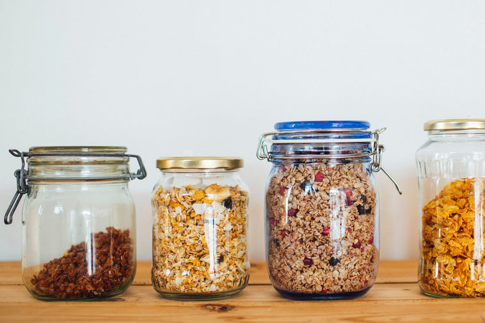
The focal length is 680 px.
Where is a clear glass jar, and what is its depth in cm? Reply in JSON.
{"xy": [462, 210], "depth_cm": 65.2}
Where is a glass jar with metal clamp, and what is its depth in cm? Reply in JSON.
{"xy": [322, 208], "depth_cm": 63.6}
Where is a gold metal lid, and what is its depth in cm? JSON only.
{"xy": [199, 163], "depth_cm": 64.2}
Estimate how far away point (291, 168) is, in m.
0.66
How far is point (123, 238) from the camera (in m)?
0.68
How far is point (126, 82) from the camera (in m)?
0.82
